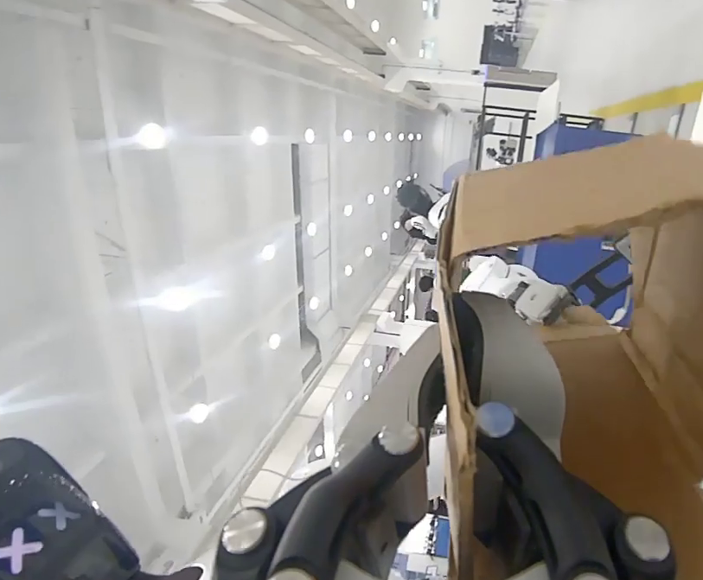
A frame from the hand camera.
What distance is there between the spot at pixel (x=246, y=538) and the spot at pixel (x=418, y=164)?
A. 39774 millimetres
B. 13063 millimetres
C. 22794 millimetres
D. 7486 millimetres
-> D. 7486 millimetres
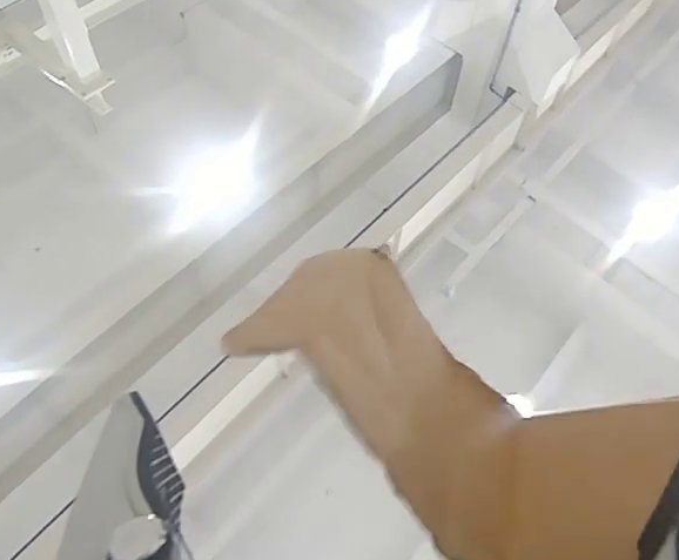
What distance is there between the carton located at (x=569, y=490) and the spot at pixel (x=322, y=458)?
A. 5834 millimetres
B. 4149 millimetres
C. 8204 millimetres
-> B. 4149 millimetres
